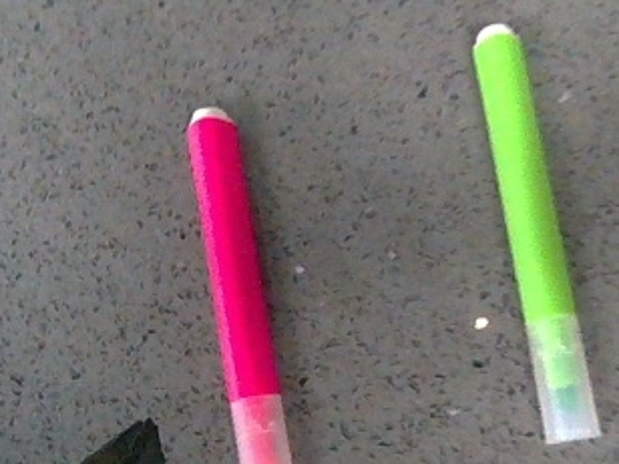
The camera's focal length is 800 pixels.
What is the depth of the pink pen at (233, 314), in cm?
24.6
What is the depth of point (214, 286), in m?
0.249
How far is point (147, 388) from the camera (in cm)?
25.2
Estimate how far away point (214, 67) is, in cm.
28.0
